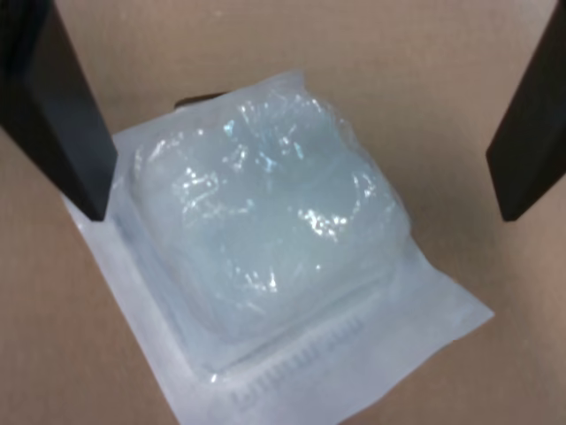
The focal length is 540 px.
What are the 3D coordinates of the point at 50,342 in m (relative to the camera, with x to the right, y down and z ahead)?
(-0.052, 0.029, 0.122)

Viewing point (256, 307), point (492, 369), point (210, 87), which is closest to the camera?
point (256, 307)

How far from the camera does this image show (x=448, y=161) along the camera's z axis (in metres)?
0.163

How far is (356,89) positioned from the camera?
168mm

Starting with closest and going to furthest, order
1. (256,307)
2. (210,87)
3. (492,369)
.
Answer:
(256,307)
(492,369)
(210,87)

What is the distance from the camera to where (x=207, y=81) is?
16.0 cm

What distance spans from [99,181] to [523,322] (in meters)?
0.111

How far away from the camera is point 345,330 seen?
0.131 meters

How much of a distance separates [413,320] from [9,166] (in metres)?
0.108

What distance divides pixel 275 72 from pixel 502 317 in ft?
0.310

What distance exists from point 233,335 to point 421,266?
0.182ft

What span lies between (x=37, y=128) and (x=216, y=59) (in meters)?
0.082

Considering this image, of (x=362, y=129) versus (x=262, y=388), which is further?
(x=362, y=129)

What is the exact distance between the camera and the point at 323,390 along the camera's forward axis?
0.126m

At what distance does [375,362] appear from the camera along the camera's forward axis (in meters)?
0.131

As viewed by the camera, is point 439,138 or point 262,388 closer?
point 262,388

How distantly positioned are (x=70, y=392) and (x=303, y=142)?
7.5 cm

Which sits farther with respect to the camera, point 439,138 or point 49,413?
point 439,138

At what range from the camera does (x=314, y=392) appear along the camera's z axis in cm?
12.5

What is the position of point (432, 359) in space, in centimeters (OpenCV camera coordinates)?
(3.6, 3.7, 13.6)

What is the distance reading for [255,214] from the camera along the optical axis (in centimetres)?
12.0

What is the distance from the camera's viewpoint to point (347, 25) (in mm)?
179

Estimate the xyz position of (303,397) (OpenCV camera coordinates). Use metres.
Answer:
(0.004, 0.042, 0.124)
